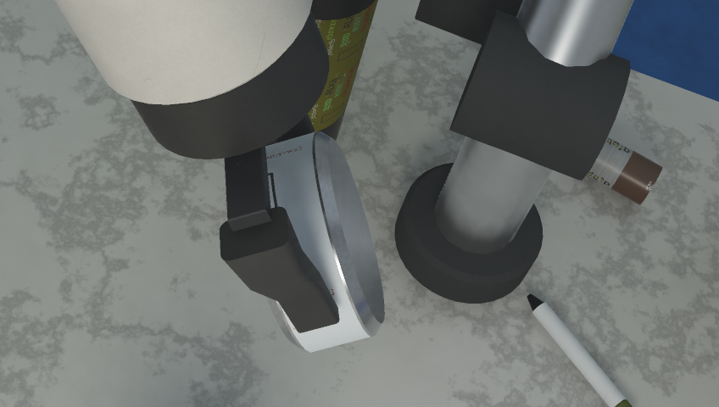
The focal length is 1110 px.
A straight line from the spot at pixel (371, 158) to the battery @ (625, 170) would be 18.7 cm long.
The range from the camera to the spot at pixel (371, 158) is 81.6 cm.
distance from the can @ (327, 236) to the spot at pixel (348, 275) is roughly 1.7 cm
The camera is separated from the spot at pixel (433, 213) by 75.5 cm.
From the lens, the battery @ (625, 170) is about 81.8 cm away.
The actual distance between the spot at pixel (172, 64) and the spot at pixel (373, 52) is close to 55.9 cm.
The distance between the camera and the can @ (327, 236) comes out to 40.5 cm.
